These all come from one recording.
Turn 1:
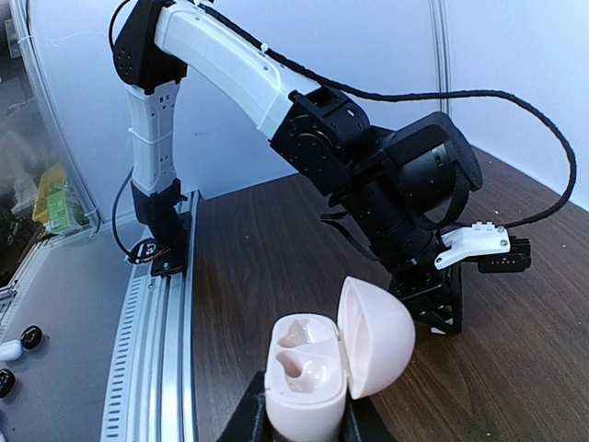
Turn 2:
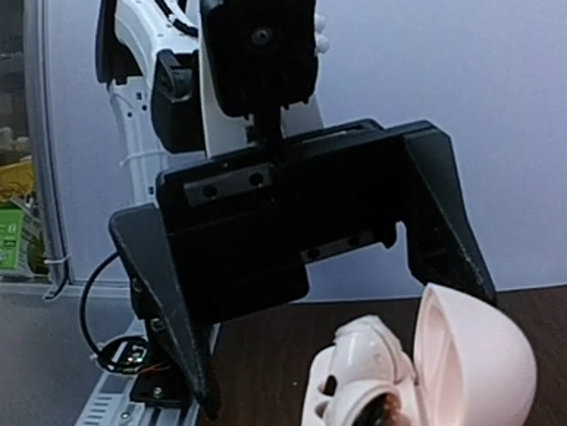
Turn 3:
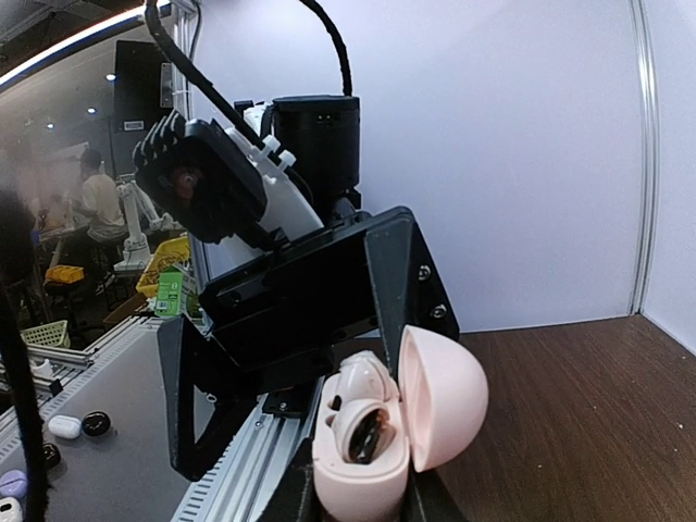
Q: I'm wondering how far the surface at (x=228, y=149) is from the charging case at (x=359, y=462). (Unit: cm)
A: 11.2
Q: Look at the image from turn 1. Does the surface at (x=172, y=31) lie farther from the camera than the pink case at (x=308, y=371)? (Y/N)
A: Y
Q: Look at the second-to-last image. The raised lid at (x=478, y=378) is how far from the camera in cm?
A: 6.9
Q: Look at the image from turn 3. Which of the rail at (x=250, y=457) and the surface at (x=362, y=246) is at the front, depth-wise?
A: surface at (x=362, y=246)
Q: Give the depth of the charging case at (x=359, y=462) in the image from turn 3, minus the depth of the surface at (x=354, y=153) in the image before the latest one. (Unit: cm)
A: -12.6
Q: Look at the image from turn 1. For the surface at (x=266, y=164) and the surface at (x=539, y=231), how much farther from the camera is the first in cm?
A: 36.8
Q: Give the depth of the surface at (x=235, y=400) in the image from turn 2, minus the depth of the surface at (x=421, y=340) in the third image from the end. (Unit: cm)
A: 20.3
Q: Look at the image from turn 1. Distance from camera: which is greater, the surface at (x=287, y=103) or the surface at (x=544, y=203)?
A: surface at (x=544, y=203)
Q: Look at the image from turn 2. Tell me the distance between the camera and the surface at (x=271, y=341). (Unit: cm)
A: 63.9
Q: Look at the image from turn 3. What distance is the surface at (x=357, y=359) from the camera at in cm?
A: 9.2
